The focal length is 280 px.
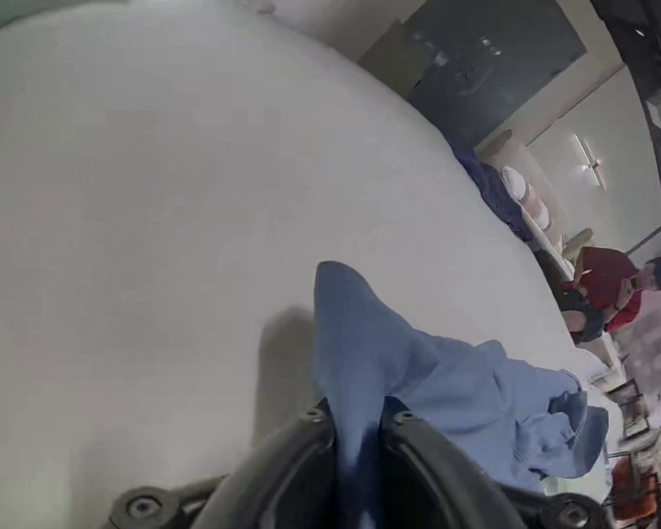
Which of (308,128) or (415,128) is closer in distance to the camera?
(308,128)

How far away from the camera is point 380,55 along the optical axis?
140.8 centimetres

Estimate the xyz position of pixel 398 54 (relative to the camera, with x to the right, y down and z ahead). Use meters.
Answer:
(0.373, -1.299, 1.402)

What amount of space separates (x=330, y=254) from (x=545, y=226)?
338.8cm

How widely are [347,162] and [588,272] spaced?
1811 millimetres

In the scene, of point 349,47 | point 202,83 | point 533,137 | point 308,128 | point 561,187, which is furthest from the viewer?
point 561,187

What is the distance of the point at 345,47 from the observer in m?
2.023

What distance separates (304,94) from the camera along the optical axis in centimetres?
39.5

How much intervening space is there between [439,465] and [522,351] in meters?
0.366

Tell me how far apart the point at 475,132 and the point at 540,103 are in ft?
2.738

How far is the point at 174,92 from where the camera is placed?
21.9 centimetres

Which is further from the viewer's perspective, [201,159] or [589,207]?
[589,207]

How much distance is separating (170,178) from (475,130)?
3.186m

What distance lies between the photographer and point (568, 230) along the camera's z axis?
10.452 ft

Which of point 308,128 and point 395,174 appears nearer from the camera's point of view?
point 308,128

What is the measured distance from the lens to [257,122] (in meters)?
0.264

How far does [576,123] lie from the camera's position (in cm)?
213.2

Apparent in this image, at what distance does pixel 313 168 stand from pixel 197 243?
0.156 meters

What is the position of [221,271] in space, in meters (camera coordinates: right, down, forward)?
(-0.060, 0.003, 0.150)

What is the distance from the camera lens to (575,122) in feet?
6.985

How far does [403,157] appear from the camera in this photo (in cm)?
47.4

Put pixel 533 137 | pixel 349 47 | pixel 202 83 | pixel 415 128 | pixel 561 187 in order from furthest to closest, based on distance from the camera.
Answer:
pixel 561 187 > pixel 533 137 > pixel 349 47 > pixel 415 128 > pixel 202 83

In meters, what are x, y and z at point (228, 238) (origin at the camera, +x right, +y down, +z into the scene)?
(-0.062, -0.016, 0.165)
